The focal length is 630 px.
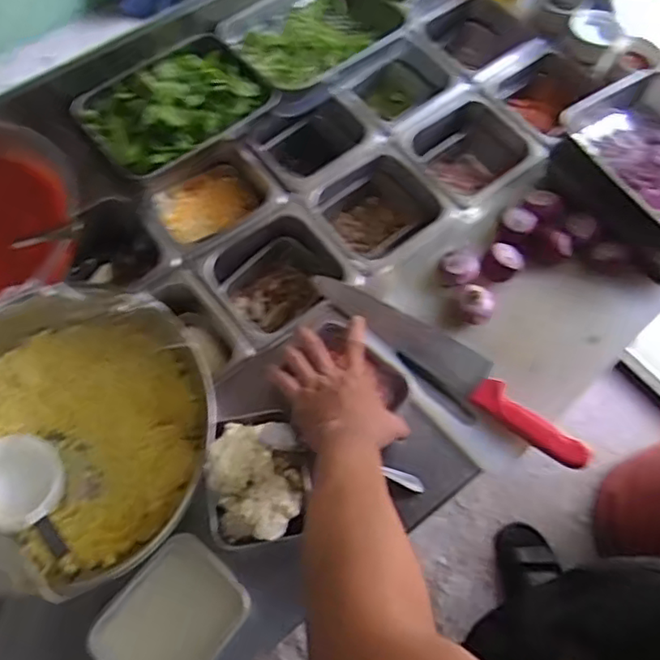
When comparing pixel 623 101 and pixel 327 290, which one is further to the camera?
pixel 623 101

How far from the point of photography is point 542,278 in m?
0.822

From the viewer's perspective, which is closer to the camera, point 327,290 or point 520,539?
point 327,290

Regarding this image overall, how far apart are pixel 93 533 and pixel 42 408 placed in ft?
0.502

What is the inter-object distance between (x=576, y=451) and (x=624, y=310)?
223 mm

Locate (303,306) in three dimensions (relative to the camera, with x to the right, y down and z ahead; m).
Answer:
(-0.039, -0.034, 0.893)

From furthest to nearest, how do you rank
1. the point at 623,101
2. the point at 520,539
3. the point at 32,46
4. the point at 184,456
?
the point at 32,46 → the point at 520,539 → the point at 623,101 → the point at 184,456

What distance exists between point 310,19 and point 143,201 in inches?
15.88

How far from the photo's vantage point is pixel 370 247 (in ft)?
3.086

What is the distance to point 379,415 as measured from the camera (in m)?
0.691

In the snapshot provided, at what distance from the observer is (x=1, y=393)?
70.0 cm

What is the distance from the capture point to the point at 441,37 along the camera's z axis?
1037 mm

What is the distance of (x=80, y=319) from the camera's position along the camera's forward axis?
672mm

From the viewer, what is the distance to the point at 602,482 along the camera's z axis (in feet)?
4.951

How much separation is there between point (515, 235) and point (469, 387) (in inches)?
8.42

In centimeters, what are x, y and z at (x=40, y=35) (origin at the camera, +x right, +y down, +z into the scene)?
(-95.5, -97.4, 192.3)

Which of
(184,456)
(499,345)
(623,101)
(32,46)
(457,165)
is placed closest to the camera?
(184,456)

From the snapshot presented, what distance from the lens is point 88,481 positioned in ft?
2.328

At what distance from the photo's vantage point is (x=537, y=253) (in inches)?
32.51

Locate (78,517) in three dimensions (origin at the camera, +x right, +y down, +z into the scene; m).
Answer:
(-0.273, 0.202, 0.677)

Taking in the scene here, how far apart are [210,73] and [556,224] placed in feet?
1.737

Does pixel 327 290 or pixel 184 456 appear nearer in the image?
pixel 184 456

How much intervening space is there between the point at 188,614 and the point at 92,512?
158 mm
